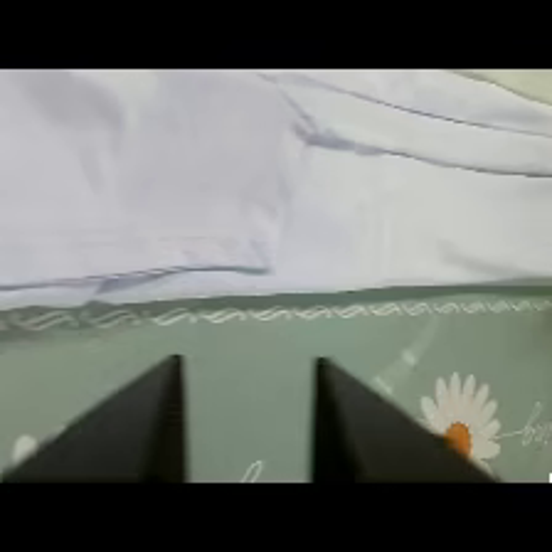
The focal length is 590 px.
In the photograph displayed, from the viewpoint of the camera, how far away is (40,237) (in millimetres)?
295

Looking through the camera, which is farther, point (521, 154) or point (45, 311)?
point (521, 154)

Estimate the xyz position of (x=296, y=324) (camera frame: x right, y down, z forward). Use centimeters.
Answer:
(2.6, 2.5, 38.7)

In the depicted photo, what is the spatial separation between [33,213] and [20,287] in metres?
0.037

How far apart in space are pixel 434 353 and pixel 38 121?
0.330m

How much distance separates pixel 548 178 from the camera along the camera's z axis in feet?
1.806

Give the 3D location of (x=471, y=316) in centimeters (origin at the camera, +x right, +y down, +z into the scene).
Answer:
(17.8, 2.6, 49.0)

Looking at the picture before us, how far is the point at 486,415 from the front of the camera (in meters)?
0.501

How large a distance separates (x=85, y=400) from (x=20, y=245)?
0.086 m

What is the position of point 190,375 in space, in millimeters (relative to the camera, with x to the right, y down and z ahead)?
(-38, 52, 342)

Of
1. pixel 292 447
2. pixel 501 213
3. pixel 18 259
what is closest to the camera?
pixel 18 259

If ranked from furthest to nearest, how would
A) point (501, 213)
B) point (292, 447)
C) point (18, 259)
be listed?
1. point (501, 213)
2. point (292, 447)
3. point (18, 259)

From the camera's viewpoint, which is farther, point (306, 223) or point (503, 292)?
point (503, 292)

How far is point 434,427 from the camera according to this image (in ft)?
1.519

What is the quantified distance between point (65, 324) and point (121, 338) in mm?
32

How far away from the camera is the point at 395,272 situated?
43.9 cm

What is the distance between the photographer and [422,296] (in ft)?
1.497

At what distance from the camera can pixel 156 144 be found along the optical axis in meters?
0.329

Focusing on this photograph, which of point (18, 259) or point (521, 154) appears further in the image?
point (521, 154)

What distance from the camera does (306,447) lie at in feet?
1.279

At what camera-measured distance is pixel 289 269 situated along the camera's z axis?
15.08 inches

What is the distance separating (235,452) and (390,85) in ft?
0.908

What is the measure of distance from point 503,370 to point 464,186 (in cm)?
16.6
